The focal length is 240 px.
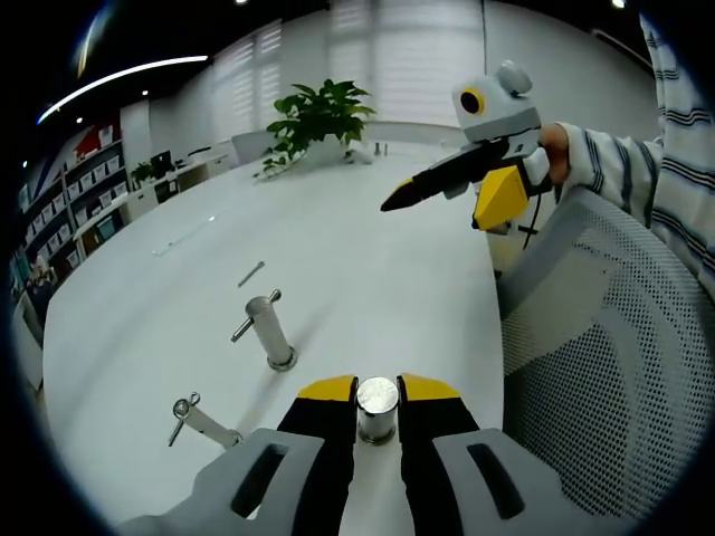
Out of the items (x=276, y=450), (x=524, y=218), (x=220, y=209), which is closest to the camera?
(x=276, y=450)

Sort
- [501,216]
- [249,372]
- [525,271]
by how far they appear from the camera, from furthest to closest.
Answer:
[525,271], [249,372], [501,216]

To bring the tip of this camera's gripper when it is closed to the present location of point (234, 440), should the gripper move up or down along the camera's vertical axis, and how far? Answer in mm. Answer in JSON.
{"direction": "down", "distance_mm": 58}

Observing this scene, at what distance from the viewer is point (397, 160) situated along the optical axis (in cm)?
94.4

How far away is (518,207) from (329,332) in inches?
7.20

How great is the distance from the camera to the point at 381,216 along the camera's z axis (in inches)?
16.67

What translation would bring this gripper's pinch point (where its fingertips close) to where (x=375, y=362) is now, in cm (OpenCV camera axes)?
(-0.1, 1.4, 6.9)

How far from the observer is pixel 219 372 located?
0.536ft

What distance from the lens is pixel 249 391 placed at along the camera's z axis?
154 mm

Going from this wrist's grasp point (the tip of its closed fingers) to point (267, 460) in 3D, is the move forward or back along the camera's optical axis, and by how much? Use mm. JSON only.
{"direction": "back", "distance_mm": 68}

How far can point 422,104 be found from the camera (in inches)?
73.46

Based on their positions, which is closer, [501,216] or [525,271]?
[501,216]

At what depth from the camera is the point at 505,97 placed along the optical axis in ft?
0.448

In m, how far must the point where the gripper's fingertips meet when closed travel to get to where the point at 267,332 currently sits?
0.086

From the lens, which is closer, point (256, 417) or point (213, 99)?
point (256, 417)

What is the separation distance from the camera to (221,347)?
0.606 feet

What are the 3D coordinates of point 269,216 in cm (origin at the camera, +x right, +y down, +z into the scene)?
(-20.9, -11.6, 43.7)

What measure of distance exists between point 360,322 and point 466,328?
102mm

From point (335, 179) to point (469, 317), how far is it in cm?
57.8

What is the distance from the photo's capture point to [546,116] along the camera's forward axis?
1415 mm

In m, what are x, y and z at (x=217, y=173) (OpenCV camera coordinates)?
(-2.024, -1.298, 2.383)

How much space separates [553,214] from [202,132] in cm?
489.8

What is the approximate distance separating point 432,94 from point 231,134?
2987mm

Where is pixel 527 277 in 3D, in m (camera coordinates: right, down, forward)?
(0.183, 0.005, 0.237)

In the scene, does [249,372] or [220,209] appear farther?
[220,209]

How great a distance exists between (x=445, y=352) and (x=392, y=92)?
255.3 centimetres

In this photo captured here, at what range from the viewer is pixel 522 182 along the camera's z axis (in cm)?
11.6
